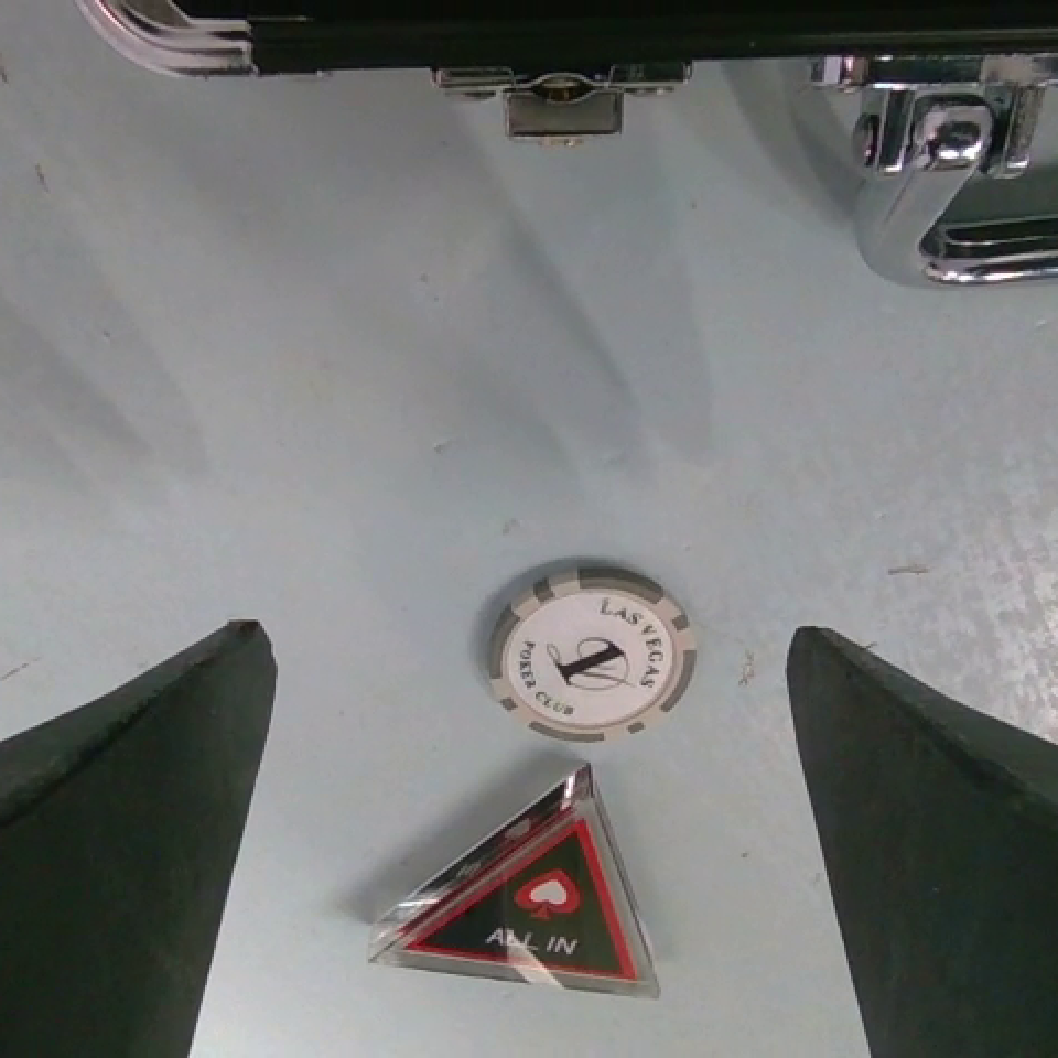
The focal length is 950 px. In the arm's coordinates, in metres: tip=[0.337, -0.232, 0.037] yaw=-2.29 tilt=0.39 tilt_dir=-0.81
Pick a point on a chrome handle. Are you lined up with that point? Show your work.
Chrome handle: pixel (942, 133)
Going straight down, the gripper lands at: (518, 557)
Offset right in the picture: about 0.049 m
Offset up in the picture: about 0.075 m
Picture right, in the arm's axes = (cos(yaw), sin(yaw)) = (cos(-2.29), sin(-2.29)) = (-0.659, -0.752)
Picture up, in the arm's axes = (-sin(yaw), cos(yaw)) = (0.752, -0.659)
Move = offset right * picture right + offset up * picture up = 0.049 * (-0.659, -0.752) + 0.075 * (0.752, -0.659) = (0.024, -0.086) m
Goal = tip + move = (0.337, -0.232) + (0.024, -0.086) = (0.361, -0.318) m
Distance to move = sqrt(0.024^2 + (-0.086)^2) = 0.089 m
Lined up (within 0.02 m)? 0.089 >= 0.02, so no
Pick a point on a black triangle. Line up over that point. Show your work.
Black triangle: pixel (534, 915)
Going straight down, the gripper lands at: (518, 557)
Offset right in the picture: about 0.002 m
Offset up in the picture: about -0.091 m
Picture right, in the arm's axes = (cos(yaw), sin(yaw)) = (cos(-2.29), sin(-2.29)) = (-0.659, -0.752)
Picture up, in the arm's axes = (-sin(yaw), cos(yaw)) = (0.752, -0.659)
Move = offset right * picture right + offset up * picture up = 0.002 * (-0.659, -0.752) + (-0.091) * (0.752, -0.659) = (-0.070, 0.058) m
Goal = tip + move = (0.337, -0.232) + (-0.070, 0.058) = (0.267, -0.174) m
Distance to move = sqrt((-0.070)^2 + 0.058^2) = 0.091 m
Already lined up (within 0.02 m)? 0.091 >= 0.02, so no
